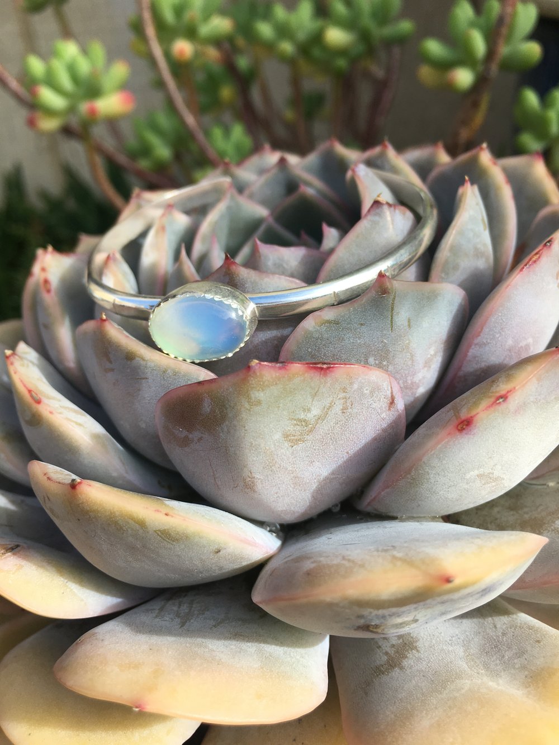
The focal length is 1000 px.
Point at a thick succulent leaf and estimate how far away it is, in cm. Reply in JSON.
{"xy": [389, 576], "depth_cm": 14.4}
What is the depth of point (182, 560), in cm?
15.7
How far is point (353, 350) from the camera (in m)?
0.164
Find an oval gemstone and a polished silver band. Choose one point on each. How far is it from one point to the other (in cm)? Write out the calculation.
Oval gemstone: pixel (199, 326), depth ≈ 17.2 cm
Polished silver band: pixel (278, 297), depth ≈ 17.4 cm
Gap in the image plane ≈ 1.5 cm
Depth gap = 17.4 − 17.2 = 0.2 cm
Total distance = √(gap in the image plane² + depth gap²) = √(1.5² + 0.2²) = 1.5 cm
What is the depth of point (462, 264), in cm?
17.7
